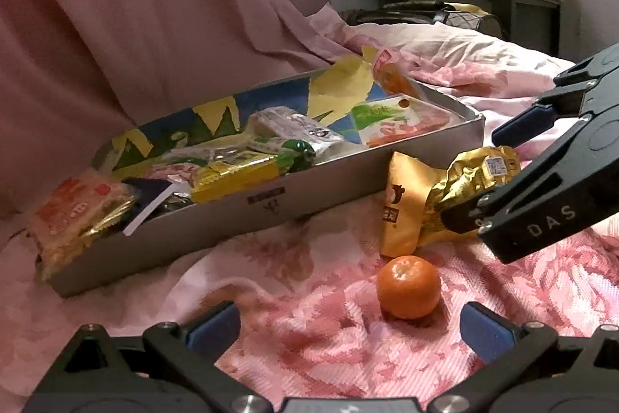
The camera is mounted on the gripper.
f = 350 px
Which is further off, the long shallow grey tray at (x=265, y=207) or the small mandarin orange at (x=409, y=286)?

The long shallow grey tray, it's more distant.

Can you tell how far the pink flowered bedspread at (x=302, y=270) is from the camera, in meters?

Roughly 0.201m.

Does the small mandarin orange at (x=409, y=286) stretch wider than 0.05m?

nope

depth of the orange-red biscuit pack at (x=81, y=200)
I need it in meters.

The camera is 0.182m from the orange-red biscuit pack at (x=81, y=200).

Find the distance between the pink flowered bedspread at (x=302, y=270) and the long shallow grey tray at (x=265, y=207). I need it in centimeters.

That's roughly 4.7cm.

